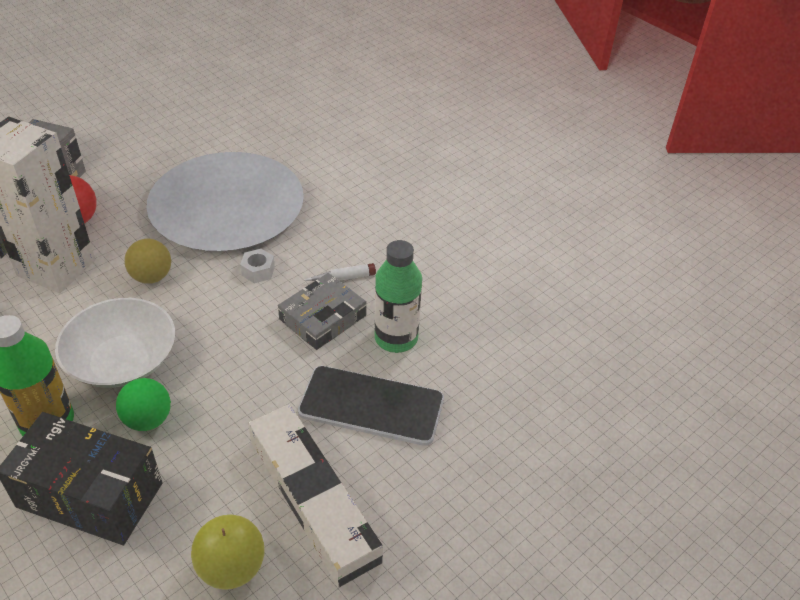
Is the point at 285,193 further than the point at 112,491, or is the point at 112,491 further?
the point at 285,193

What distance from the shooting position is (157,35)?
151.4 cm

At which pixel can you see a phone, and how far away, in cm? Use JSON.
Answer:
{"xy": [372, 405], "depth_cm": 95.5}

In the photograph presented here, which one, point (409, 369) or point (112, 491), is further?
point (409, 369)

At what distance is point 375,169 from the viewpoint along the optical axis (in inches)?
49.86

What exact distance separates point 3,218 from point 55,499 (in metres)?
0.37

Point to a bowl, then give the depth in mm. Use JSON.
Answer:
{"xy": [115, 342], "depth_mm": 1012}

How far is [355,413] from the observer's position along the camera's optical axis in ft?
3.11

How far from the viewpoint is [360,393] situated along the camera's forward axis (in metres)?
0.97

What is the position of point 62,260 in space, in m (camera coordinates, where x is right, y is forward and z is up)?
(-0.416, 1.052, 0.049)

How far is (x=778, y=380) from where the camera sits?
1.01m

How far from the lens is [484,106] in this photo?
54.77 inches

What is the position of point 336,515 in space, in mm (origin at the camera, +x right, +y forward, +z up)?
(-61, 827, -209)

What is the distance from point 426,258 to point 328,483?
0.39m

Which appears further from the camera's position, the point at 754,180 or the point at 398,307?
the point at 754,180

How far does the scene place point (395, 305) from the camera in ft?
3.15

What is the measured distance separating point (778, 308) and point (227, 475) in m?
0.71

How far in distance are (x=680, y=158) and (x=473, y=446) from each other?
2.093 feet

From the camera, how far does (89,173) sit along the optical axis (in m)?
1.24
